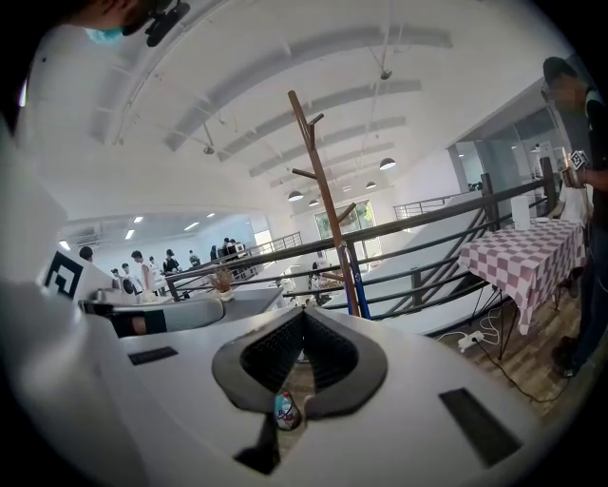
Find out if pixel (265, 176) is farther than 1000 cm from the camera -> No.
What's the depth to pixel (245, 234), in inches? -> Approximately 205.8 in.
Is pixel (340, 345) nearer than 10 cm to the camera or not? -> Yes.
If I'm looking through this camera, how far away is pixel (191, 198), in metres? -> Approximately 3.229 m.
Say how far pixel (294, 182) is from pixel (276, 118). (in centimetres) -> Approximately 329.3 cm.
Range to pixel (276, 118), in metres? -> Approximately 2.690 m.
